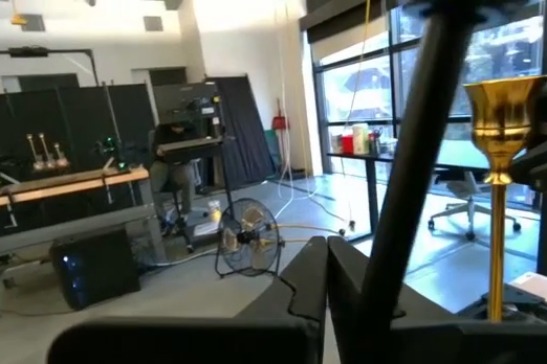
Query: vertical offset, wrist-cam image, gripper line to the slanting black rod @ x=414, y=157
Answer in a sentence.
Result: From the hand camera's perspective, the slanting black rod @ x=414, y=157 is offset from the gripper centerline by 42 mm up.
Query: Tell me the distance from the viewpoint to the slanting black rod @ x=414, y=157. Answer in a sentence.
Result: Measured from the camera, the slanting black rod @ x=414, y=157 is 54 mm away.
